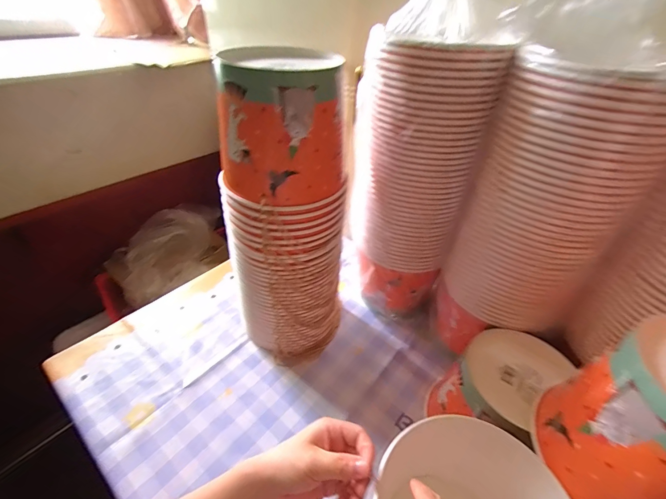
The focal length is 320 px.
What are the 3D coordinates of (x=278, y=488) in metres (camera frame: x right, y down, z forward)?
(-0.049, 0.217, 0.291)

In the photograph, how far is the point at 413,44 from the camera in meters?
0.325

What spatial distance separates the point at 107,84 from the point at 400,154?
732mm

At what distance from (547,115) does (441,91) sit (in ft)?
0.335

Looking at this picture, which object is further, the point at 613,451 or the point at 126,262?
the point at 126,262

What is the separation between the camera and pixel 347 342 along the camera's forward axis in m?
0.540

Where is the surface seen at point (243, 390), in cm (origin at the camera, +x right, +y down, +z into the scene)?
(-13.1, 20.6, 47.0)

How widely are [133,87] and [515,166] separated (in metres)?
0.865

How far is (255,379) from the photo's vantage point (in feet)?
1.584

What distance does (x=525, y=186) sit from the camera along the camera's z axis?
0.321 metres

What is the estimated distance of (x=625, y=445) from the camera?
230mm

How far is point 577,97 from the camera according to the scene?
263 mm

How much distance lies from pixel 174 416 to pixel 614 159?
0.573 meters

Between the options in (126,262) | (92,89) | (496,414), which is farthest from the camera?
(126,262)

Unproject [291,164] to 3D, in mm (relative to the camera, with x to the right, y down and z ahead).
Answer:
(-43, -88, 332)

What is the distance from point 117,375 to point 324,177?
0.421 meters

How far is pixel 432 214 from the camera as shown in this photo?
1.447 feet

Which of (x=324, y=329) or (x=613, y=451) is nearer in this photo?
(x=613, y=451)

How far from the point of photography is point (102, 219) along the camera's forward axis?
0.877m

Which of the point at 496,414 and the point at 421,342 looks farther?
the point at 421,342

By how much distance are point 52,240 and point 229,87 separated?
79.2 centimetres

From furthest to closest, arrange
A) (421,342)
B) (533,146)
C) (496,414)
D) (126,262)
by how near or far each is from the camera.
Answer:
(126,262), (421,342), (496,414), (533,146)

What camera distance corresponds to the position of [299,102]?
0.305 m
